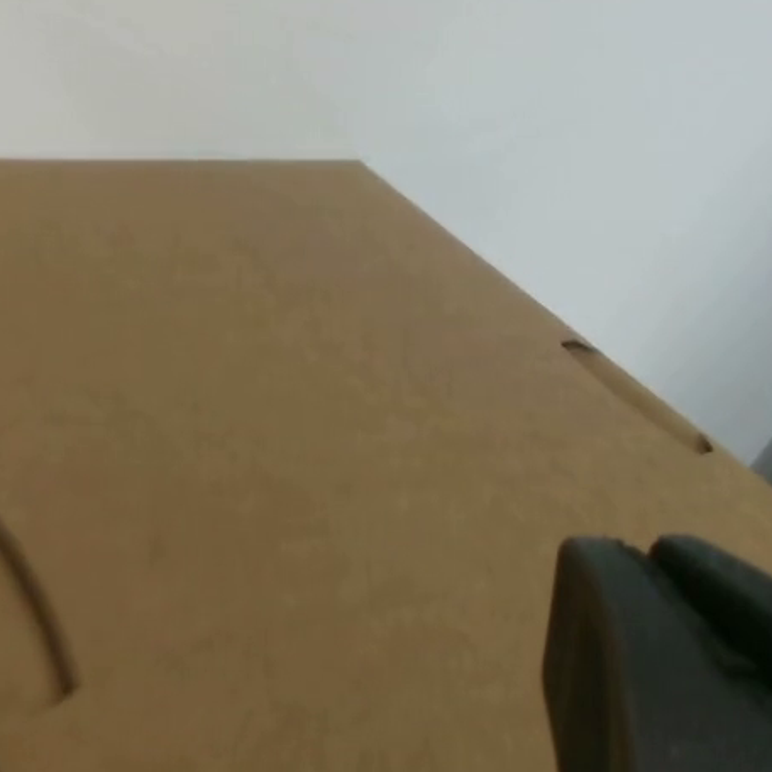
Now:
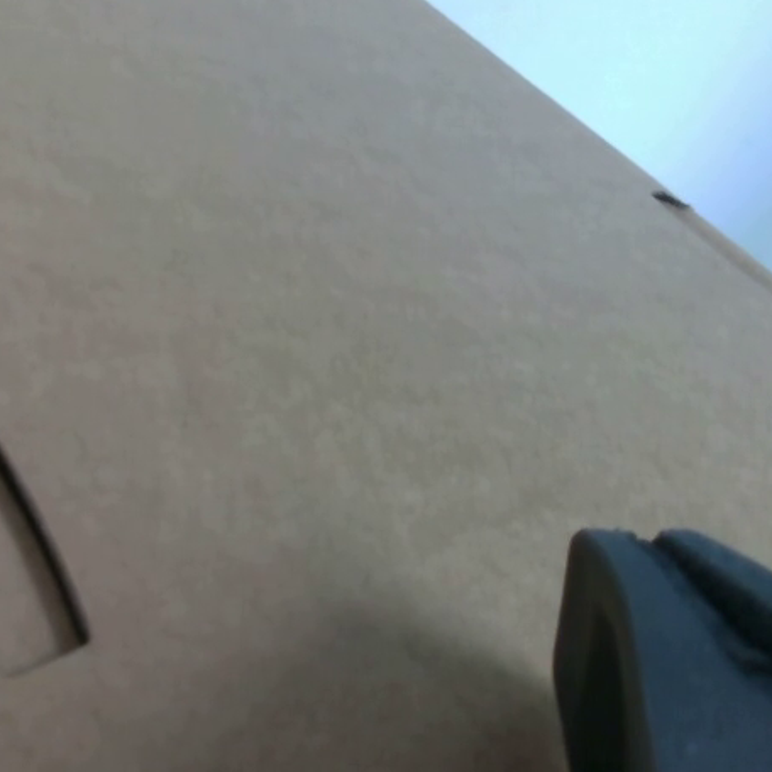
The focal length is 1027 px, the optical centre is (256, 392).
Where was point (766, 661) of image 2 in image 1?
on the gripper
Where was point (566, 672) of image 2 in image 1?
on the gripper
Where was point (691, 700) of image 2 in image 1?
on the gripper
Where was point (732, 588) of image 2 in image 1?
on the gripper
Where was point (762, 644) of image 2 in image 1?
on the gripper
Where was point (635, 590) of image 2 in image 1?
on the gripper
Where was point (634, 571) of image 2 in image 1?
on the gripper
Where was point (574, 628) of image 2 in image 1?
on the gripper
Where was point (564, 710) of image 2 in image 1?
on the gripper
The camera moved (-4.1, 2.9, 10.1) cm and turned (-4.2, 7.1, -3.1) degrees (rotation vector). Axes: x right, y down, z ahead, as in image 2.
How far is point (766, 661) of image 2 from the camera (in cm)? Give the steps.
Same point in image 1: it moves with the camera, so can't triangulate
Estimated depth ≈ 8.8 cm
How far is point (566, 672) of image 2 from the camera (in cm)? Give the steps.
Same point in image 1: it moves with the camera, so can't triangulate
Estimated depth ≈ 11.5 cm
